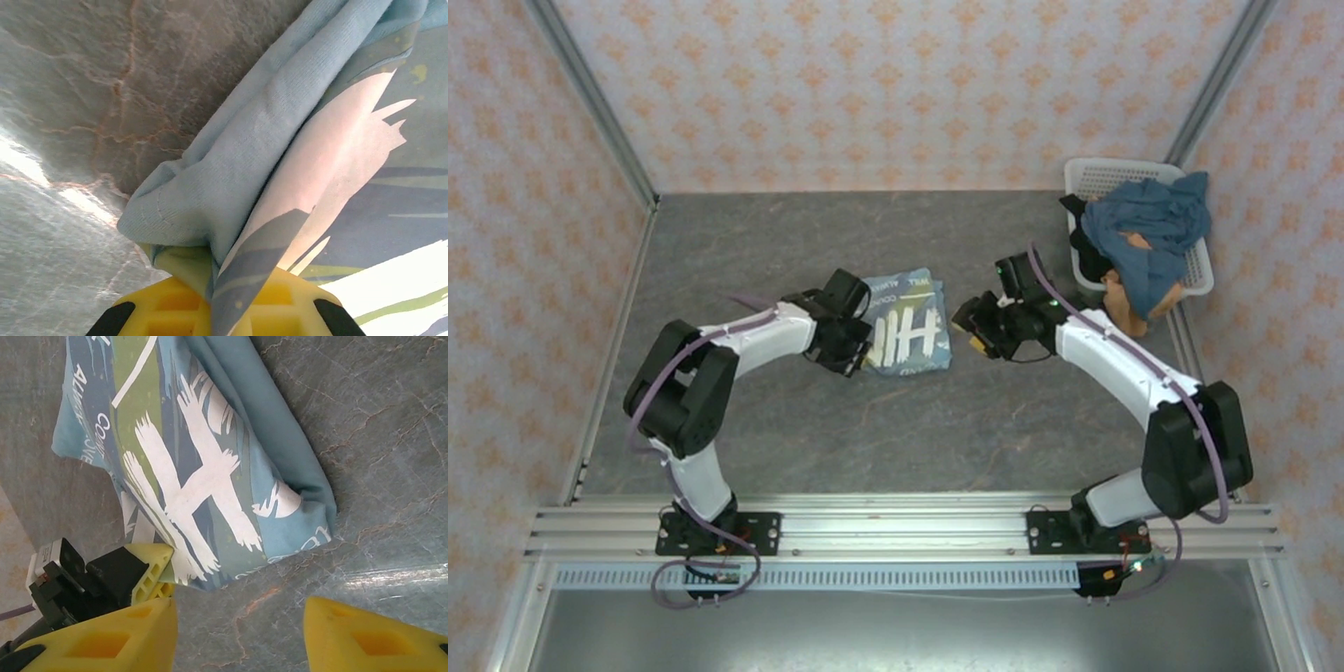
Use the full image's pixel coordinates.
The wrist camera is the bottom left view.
### which is deeper the surface at 245,649 or the shirt at 204,449
The surface at 245,649

### camera to the surface at 37,614 distance pls
Give it in millimeters.
650mm

### Distance of the surface at 224,462 from the lens (millimeters)?
176mm

### Of the surface at 286,552 and the surface at 109,425, which is a longer way from the camera?
The surface at 109,425

